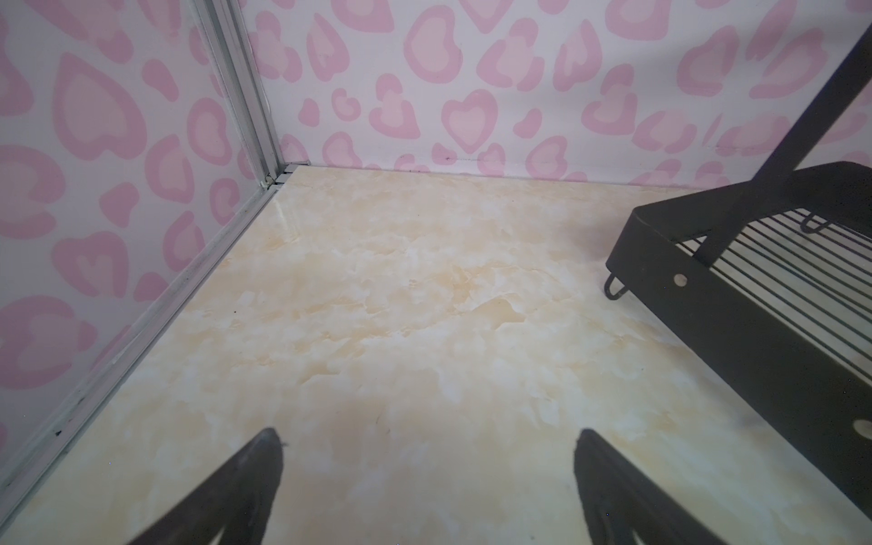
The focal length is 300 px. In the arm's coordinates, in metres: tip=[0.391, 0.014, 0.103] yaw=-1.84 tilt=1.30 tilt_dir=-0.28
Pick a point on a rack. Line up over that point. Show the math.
Rack: at (736, 311)
Spot straight below the gripper: (421, 519)
Error right in the image ≈ 0.185 m
Error up in the image ≈ 0.081 m
Image right, in the arm's axes = (cos(yaw), sin(yaw)) = (cos(-1.84), sin(-1.84)) = (-0.266, -0.964)
Image up, in the arm's axes = (-sin(yaw), cos(yaw)) = (0.964, -0.266)
Move = error right * image right + error up * image up = 0.185 * (-0.266, -0.964) + 0.081 * (0.964, -0.266) = (0.029, -0.200) m
New position = tip + move = (0.391, 0.014) + (0.029, -0.200) = (0.420, -0.186) m
Distance to move = sqrt(0.029^2 + (-0.200)^2) = 0.202 m
Lined up before moving (within 0.02 m)? 0.202 >= 0.02, so no
